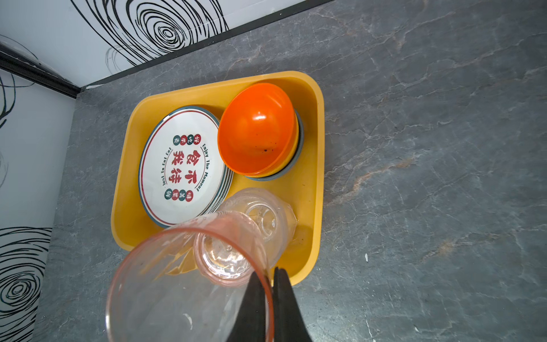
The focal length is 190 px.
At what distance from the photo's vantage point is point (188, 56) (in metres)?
0.43

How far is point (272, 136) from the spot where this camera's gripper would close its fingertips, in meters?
0.19

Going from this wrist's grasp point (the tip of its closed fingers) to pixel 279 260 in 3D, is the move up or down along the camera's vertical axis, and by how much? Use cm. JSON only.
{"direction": "down", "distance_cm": 6.8}

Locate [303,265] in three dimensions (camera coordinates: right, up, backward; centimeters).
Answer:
(4.0, -9.7, -20.8)

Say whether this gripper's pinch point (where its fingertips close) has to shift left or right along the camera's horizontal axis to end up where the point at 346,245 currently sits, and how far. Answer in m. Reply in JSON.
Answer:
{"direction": "right", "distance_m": 0.108}

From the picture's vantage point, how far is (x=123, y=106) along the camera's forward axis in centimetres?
49.4

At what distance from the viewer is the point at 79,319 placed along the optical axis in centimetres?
42.3

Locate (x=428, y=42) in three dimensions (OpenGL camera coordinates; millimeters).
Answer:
(221, 163, -262)

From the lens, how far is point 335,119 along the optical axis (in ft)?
0.95

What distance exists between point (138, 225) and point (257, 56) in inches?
14.50

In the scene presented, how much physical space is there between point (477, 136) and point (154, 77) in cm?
60.1

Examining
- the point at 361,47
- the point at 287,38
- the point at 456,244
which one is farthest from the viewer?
the point at 287,38

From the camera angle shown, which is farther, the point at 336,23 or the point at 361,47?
the point at 336,23

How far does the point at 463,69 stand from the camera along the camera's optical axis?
24.3 centimetres

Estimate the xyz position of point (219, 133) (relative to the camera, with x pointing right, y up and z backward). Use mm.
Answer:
(-66, 47, -266)

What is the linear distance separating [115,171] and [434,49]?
0.64m

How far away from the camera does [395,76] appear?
27.0cm

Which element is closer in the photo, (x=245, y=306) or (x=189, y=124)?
(x=245, y=306)

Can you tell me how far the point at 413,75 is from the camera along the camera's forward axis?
0.858ft

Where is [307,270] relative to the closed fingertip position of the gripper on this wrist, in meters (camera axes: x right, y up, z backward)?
(0.044, -0.049, -0.109)

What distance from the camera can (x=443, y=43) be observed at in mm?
255

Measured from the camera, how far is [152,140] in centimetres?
36.9

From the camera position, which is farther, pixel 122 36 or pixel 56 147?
pixel 56 147

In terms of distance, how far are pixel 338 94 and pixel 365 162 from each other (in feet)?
0.35

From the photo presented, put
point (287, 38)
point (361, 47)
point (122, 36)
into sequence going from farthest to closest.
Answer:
1. point (122, 36)
2. point (287, 38)
3. point (361, 47)

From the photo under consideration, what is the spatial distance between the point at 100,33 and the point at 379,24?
60.1 cm

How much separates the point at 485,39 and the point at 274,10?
1.094ft
